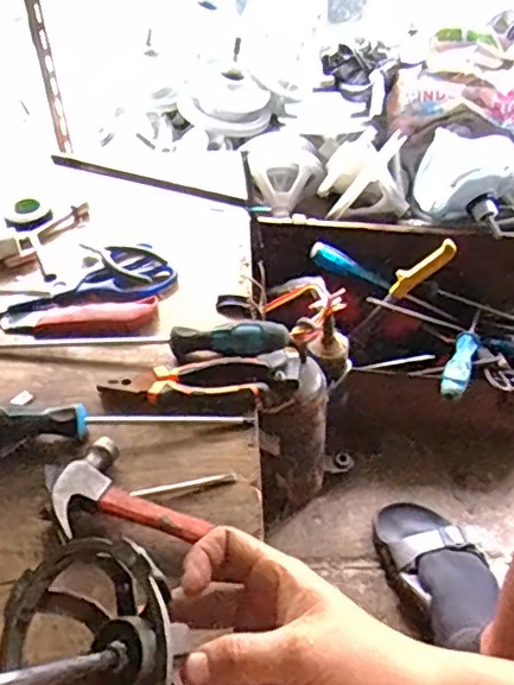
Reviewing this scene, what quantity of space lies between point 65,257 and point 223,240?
0.585 feet

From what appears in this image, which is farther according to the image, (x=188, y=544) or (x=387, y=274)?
(x=387, y=274)

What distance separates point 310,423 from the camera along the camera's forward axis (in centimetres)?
81.6

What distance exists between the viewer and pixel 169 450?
59.5 centimetres

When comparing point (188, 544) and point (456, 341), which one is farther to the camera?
point (456, 341)

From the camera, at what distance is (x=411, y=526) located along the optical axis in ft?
2.884

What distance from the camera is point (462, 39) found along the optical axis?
94.9cm

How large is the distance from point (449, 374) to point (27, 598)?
2.123 feet

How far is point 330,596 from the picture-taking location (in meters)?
0.328

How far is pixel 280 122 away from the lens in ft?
3.361

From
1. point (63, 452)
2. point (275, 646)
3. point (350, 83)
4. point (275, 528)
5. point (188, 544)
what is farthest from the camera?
point (350, 83)

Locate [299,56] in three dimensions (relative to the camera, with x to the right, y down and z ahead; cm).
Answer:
(6.7, -44.7, 102.4)

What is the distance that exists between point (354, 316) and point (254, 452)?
0.423 meters

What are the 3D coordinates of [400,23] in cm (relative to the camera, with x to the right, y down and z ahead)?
(21.8, -48.5, 98.8)

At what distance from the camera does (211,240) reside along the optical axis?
77.6 centimetres

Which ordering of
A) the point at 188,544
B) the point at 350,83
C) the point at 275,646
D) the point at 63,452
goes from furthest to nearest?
the point at 350,83
the point at 63,452
the point at 188,544
the point at 275,646

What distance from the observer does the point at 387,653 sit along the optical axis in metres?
0.312

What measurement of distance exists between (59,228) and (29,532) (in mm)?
387

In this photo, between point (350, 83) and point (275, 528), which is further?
point (350, 83)

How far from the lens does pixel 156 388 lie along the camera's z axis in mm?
621

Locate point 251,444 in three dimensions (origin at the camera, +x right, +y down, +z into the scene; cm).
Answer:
(-0.5, 8.9, 59.7)

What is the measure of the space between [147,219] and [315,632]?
1.932 feet

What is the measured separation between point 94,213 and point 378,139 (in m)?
0.470
